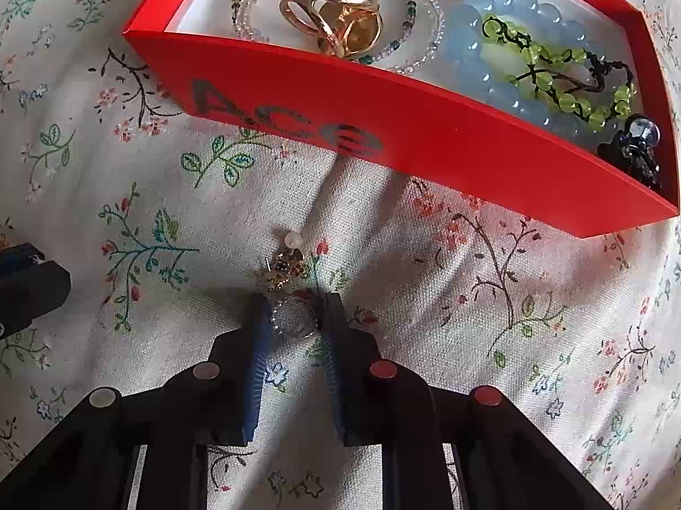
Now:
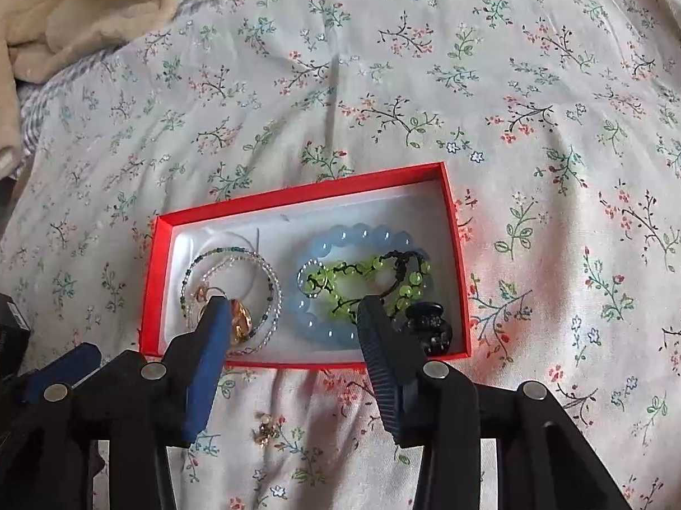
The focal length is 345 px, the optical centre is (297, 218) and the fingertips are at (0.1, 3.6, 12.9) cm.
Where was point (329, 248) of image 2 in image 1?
[510, 8]
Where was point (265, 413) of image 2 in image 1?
[293, 229]
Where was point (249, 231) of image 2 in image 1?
out of view
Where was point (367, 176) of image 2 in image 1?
out of view
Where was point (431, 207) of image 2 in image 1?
[617, 43]
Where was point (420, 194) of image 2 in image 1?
[606, 23]
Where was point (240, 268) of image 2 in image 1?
out of view
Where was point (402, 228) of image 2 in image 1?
[593, 41]
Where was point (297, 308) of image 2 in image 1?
[466, 49]
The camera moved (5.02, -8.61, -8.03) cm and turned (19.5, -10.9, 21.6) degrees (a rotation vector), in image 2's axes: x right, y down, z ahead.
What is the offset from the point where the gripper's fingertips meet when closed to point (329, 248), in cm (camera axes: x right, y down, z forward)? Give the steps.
Same point in image 1: (510, 8)
Lens distortion: too large to triangulate
Estimated depth ≈ 18.0 cm
Right of the camera = (x - centre x) × depth / focal length = (329 - 297) × 18.0 / 345 = 1.7 cm
Down from the camera = (y - centre y) × depth / focal length = (248 - 218) × 18.0 / 345 = 1.6 cm
From the fingertips = (right, down, depth) - fingertips = (1.7, 1.6, 18.0) - (0.1, 3.6, 12.9) = (1.6, -2.0, 5.1) cm
Would closing now pinch that exact spot? no
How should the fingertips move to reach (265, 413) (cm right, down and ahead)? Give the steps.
Same point in image 1: (293, 229)
Lens distortion: noticeable, but triangulation still works here
With the camera's turn undone = (293, 229) rotated by (-19.5, 10.9, -21.6) degrees = (389, 339)
Parallax in x = 389 - 265 = 124 px
Pixels from centre = 389 - 297 = 92 px
Depth = (focal length × move right - pixels from centre × move ahead) / parallax = (345 × 5.02 - 92 × (-8.03)) / 124 = (1731.9 - (-738.76)) / 124 = 2470.66 / 124 = 19.9 cm
Right of the camera ≈ -2.1 cm
Down from the camera ≈ 12.8 cm
From the fingertips = (right, down, depth) - fingertips = (-2.1, 12.8, 19.9) - (0.1, 3.6, 12.9) = (-2.2, 9.2, 7.0) cm
Would closing now pinch that exact spot? no
